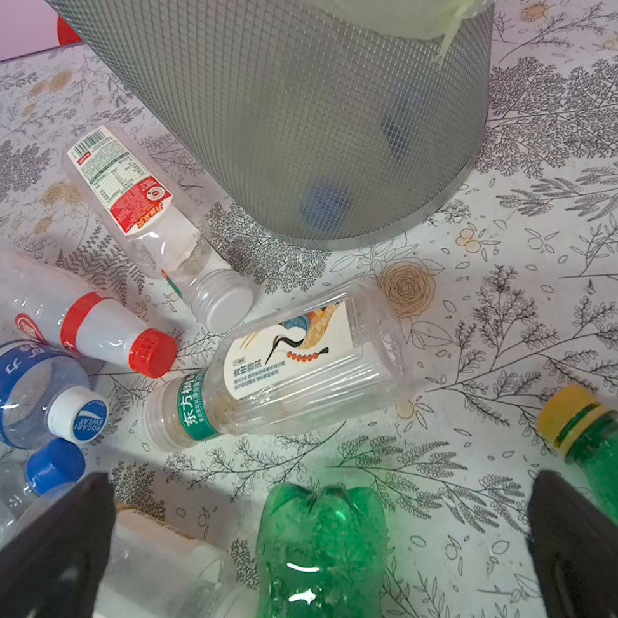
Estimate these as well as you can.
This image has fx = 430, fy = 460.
Prompt: Sweeping the white-labelled bottle seen at [292, 364] closer to the red-capped bottle seen at [74, 312]: fingers go on which side of the white-labelled bottle seen at [292, 364], right or left, in the camera view?
Response: Right

Prompt: Which way could the red-capped bottle seen at [74, 312] slide in the image and risk hitting the white-labelled bottle seen at [292, 364], right or left?
Response: Right

Prompt: If you scatter-plot the objects' pixel coordinates on matplotlib's default y-up axes without inverting them, which of the red-capped bottle seen at [74, 312] or the green bottle seen at [318, 556] is plotted lower?
Response: The red-capped bottle

